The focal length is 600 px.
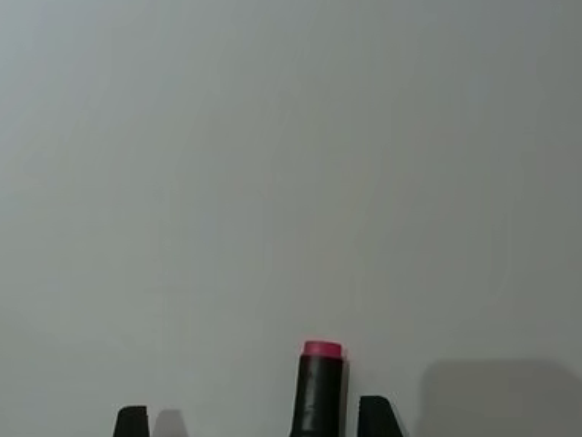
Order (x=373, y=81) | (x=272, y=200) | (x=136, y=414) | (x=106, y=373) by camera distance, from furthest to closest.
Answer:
(x=373, y=81), (x=272, y=200), (x=106, y=373), (x=136, y=414)

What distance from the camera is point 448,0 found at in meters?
0.274

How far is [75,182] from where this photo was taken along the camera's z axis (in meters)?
0.243

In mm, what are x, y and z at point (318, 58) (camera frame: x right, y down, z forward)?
(11, -68, 264)

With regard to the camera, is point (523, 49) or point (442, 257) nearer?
point (442, 257)

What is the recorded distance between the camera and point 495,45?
26.2cm

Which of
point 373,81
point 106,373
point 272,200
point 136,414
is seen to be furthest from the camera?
point 373,81

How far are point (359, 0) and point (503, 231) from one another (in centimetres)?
12.2

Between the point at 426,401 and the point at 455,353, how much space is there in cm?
1.9

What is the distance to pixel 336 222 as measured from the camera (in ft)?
0.758

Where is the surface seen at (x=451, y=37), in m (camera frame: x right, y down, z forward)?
(0.068, -0.077, 0.265)

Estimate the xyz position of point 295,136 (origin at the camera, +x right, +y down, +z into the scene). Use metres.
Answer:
(0.002, -0.033, 0.248)

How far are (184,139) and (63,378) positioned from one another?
10.6cm

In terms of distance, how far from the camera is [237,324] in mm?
216

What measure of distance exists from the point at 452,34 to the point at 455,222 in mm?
88

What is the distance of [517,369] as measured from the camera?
8.14 inches

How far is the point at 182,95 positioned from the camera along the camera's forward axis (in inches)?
10.20

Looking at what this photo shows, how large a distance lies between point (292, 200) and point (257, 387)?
0.073 metres

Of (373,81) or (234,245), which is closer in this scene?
(234,245)

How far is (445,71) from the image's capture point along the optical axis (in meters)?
0.258

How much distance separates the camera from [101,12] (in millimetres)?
281

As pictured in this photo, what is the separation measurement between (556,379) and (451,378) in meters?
0.034

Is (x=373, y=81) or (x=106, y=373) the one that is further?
(x=373, y=81)
